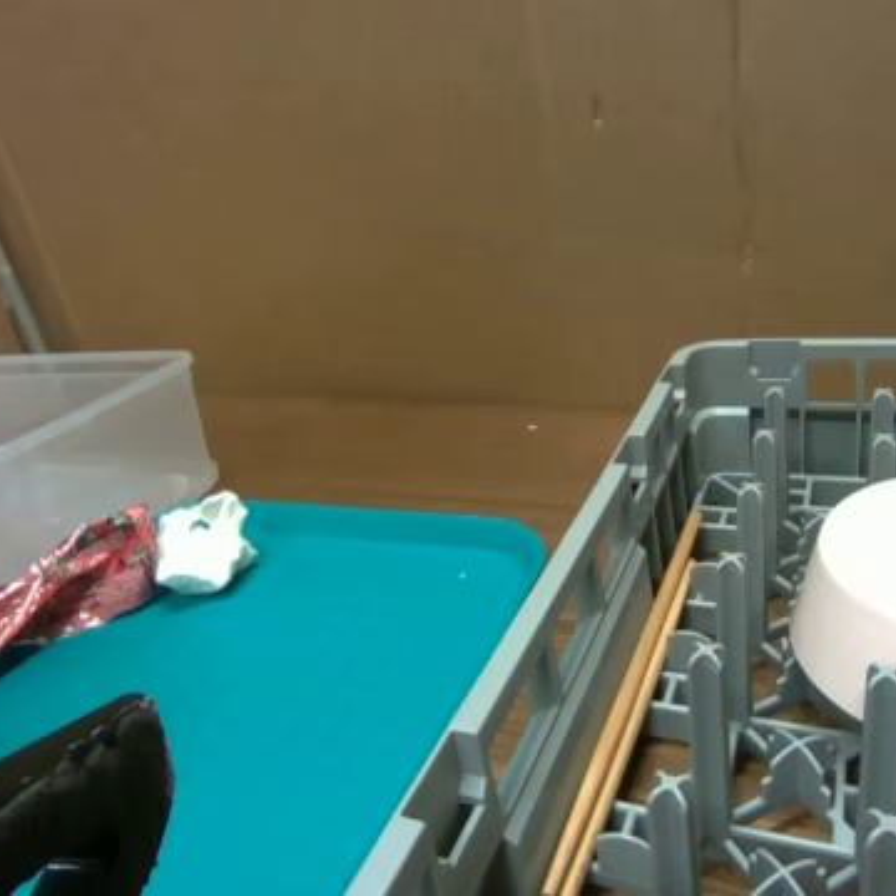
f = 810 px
Up or down in the image to point at the chopstick near (x=576, y=842)?
down
From the wrist camera view, how far is the wooden stick near (x=675, y=573) from the fingertips? Answer in millimetres. Digits only.
306
Current distance from fingertips to the grey dish rack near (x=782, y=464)? Answer in millimetres. Digits only.
374
Find the left/right offset of the chopstick near (x=576, y=842) relative to the tips of the gripper. Answer in millimetres.
right: 8
